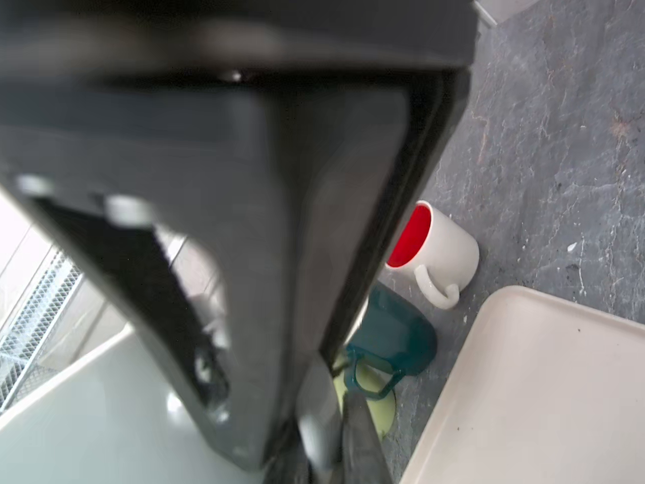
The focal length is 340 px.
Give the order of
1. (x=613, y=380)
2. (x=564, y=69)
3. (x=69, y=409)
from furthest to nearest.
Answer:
(x=564, y=69), (x=613, y=380), (x=69, y=409)

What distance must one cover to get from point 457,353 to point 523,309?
8.2 centimetres

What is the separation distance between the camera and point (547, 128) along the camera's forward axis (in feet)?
1.27

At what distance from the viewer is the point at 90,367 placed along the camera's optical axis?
0.08 metres

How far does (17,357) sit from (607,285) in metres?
0.68

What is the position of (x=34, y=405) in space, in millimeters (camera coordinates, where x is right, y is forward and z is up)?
(-61, 75, -32)

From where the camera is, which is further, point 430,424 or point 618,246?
point 430,424

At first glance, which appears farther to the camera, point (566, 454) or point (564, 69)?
point (564, 69)

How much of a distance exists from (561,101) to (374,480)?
46.5 cm

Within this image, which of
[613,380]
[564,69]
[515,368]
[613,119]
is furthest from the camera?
[564,69]

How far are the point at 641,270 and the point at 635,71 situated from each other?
0.677 feet

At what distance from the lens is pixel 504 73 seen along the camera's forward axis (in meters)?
0.51

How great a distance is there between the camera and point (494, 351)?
323 mm

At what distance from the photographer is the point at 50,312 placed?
0.49 meters

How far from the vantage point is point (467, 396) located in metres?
0.33

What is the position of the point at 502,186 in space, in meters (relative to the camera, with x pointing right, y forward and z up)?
(0.223, 0.409, 0.065)

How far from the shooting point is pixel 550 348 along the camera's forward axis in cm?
28.0

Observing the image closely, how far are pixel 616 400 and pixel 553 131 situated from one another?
27.2cm

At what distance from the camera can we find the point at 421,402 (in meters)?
0.38

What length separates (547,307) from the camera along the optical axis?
11.62 inches

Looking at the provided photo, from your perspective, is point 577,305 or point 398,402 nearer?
point 577,305

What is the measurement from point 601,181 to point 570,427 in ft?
0.66

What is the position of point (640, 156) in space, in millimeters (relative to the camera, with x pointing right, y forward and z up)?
(276, 284, 70)
